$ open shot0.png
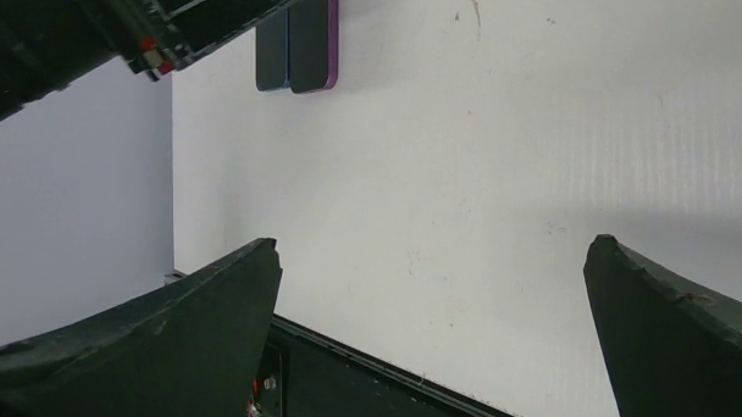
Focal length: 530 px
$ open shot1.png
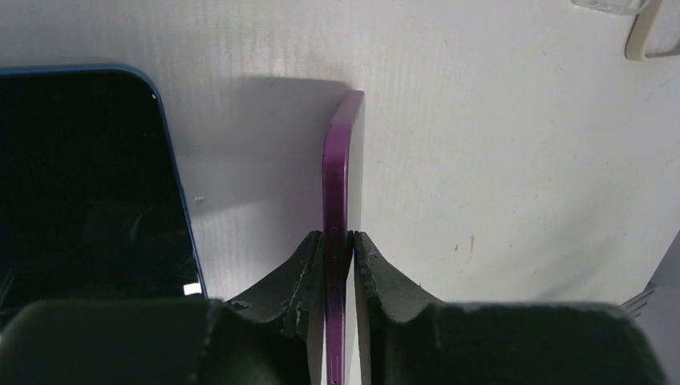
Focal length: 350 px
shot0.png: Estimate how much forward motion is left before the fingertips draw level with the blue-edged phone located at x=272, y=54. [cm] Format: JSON {"answer_cm": 32.7}
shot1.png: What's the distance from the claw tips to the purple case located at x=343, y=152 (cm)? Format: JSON {"answer_cm": 5.3}
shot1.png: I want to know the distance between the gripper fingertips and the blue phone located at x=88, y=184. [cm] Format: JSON {"answer_cm": 9.3}
